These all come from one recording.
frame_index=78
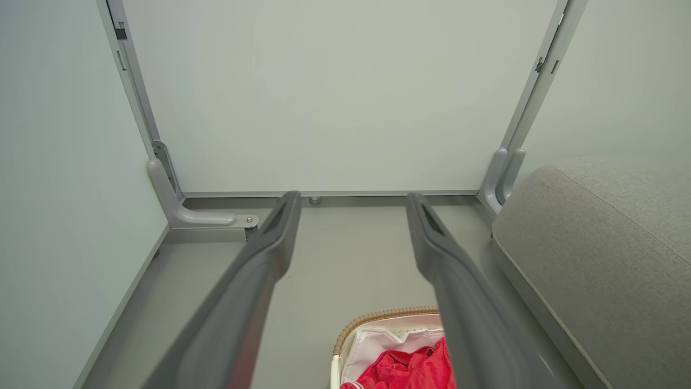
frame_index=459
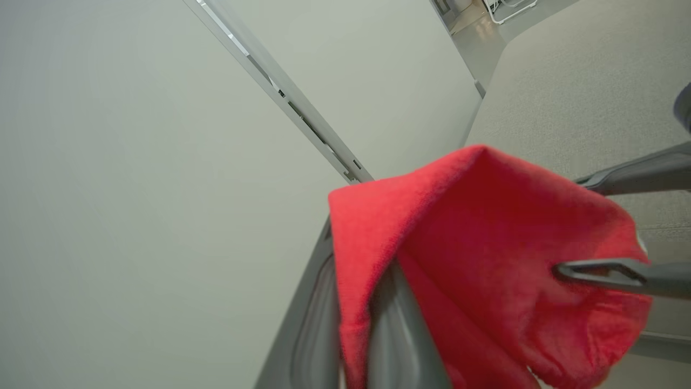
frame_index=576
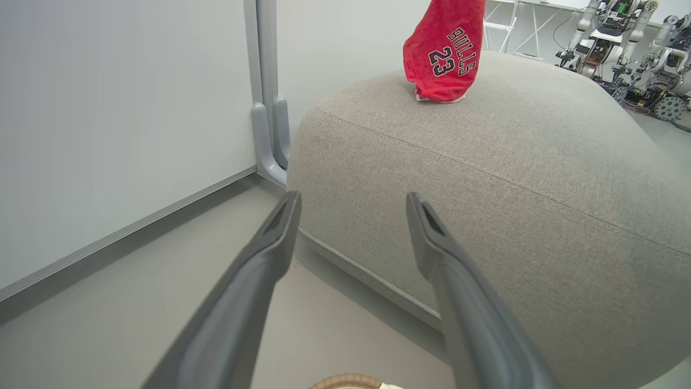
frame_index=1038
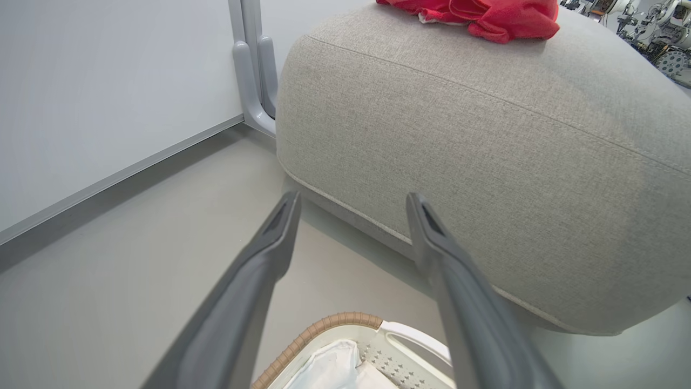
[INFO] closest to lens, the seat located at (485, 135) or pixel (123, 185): the seat located at (485, 135)
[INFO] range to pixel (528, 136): 242mm
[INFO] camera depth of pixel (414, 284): 444mm
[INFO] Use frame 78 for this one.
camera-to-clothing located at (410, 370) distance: 393mm
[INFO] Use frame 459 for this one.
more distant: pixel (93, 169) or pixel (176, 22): pixel (176, 22)
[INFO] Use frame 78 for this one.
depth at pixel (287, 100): 638mm
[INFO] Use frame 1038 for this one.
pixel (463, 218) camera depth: 300mm
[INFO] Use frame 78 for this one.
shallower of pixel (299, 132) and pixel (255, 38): pixel (255, 38)
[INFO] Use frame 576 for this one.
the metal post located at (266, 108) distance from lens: 636mm
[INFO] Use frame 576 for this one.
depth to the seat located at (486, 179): 283mm
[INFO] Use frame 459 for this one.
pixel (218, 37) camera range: 593mm
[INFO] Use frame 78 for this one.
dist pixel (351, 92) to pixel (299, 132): 169mm
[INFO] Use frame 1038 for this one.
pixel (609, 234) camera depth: 233mm
